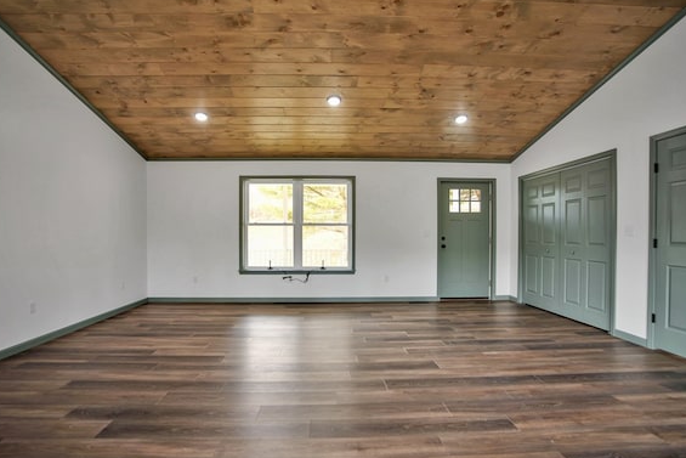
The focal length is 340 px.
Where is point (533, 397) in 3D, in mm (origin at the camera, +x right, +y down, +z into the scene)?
(1320, 1175, 2370)

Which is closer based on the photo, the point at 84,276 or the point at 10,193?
the point at 10,193

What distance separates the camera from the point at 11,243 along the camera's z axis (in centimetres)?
306

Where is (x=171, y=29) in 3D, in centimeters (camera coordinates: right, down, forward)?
(-162, -188, 318)

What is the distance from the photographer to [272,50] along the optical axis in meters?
3.43

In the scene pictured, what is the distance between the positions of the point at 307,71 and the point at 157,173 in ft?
10.8

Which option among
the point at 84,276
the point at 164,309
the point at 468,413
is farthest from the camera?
the point at 164,309

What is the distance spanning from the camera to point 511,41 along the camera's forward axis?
135 inches

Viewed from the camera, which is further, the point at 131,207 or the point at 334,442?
the point at 131,207

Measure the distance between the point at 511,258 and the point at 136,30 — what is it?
19.5 ft

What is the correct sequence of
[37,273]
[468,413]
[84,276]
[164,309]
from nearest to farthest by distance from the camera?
[468,413], [37,273], [84,276], [164,309]

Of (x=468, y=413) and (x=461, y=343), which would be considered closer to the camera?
(x=468, y=413)

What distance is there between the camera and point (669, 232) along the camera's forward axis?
334cm

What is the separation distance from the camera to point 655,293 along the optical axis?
347 cm

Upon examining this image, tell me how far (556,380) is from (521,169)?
149 inches

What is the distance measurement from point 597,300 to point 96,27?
6.13 metres

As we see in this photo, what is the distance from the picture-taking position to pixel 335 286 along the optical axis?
5.58 metres

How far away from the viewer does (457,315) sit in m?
4.80

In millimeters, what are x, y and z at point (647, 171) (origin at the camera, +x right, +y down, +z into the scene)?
(3095, -576, 3568)

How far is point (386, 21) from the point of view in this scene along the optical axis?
3176 millimetres

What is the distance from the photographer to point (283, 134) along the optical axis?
491cm

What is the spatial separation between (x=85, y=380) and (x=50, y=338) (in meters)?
1.46

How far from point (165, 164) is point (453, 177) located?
4.75 m
